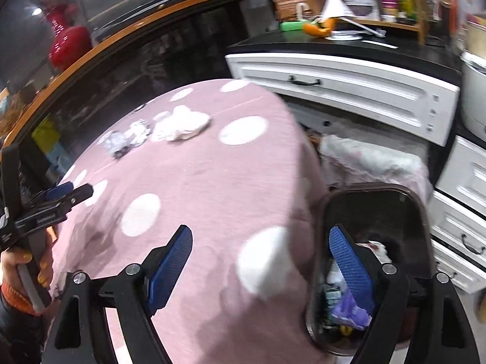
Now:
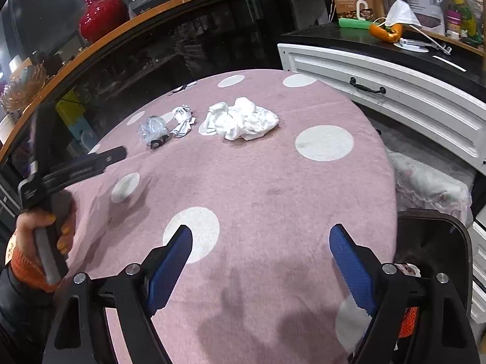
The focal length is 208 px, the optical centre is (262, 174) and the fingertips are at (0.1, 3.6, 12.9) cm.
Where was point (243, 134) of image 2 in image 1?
[180, 134]
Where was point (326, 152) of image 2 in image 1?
[243, 137]
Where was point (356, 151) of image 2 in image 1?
[267, 132]
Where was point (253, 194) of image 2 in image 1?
[185, 177]
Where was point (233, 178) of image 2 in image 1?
[172, 168]
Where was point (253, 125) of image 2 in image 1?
[188, 126]
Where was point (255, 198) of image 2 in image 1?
[186, 180]
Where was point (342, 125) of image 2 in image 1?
[260, 114]
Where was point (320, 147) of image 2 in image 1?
[238, 134]
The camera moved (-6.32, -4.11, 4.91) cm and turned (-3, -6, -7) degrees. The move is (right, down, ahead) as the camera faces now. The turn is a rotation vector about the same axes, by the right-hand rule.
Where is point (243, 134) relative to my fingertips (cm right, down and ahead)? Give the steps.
Match in image 1: (180, 134)
Lens distortion: too large to triangulate
Depth ~ 27.1 cm
Right of the camera = (x - centre x) * depth / focal length = (243 - 262) * 27.1 / 208 = -2.5 cm
Down from the camera = (y - centre y) * depth / focal length = (134 - 174) * 27.1 / 208 = -5.2 cm
Offset = (right, down, depth) - fingertips = (-2.5, -5.2, 27.1) - (0.1, 3.6, 12.9) = (-2.6, -8.8, 14.2) cm
Is that point where the fingertips would close? no
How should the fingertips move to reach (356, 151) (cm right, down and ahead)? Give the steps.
Match in image 1: (267, 132)
Lens distortion: too large to triangulate
Depth ~ 21.7 cm
Right of the camera ~ 10.6 cm
Down from the camera ~ -2.5 cm
Offset = (right, down, depth) - fingertips = (10.6, -2.5, 21.7) - (0.1, 3.6, 12.9) = (10.5, -6.1, 8.8) cm
Is that point where the fingertips would close? no
